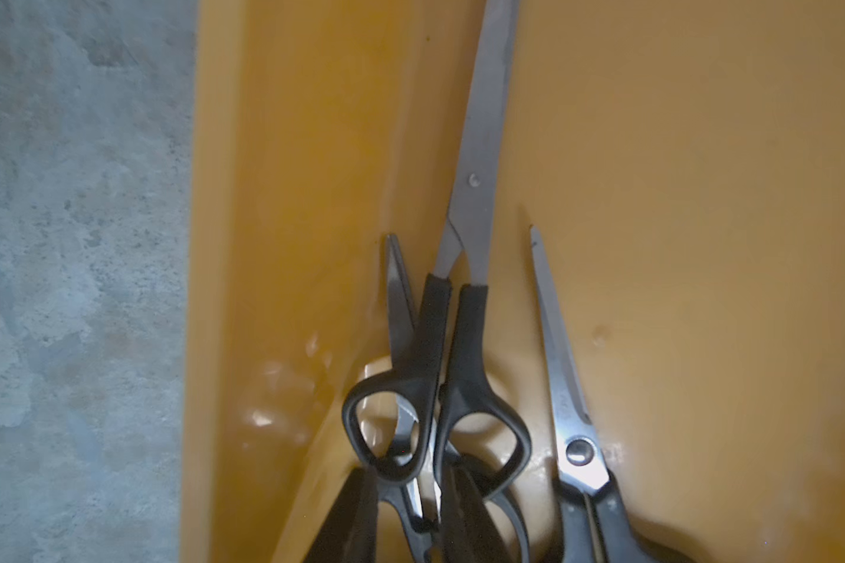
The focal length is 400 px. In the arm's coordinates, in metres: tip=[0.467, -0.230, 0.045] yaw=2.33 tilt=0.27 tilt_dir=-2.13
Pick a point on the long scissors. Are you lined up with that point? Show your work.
Long scissors: at (644, 562)
Spot straight below the gripper: (417, 435)
Offset right in the picture ≈ 0.065 m
Offset up in the picture ≈ -0.034 m
Picture right, in the arm's axes = (cos(yaw), sin(yaw)) = (cos(2.33), sin(2.33)) = (-0.688, 0.725)
Picture up, in the arm's axes = (-sin(yaw), cos(yaw)) = (-0.725, -0.688)
Move = offset right × picture right + offset up × picture up = 0.065 × (-0.688, 0.725) + (-0.034) × (-0.725, -0.688) = (-0.020, 0.071) m
Goal = tip + move = (0.467, -0.230) + (-0.020, 0.071) = (0.447, -0.159) m
Length of the move = √((-0.020)² + 0.071²) = 0.074 m
Lined up (within 0.02 m)? 0.074 ≥ 0.02, so no
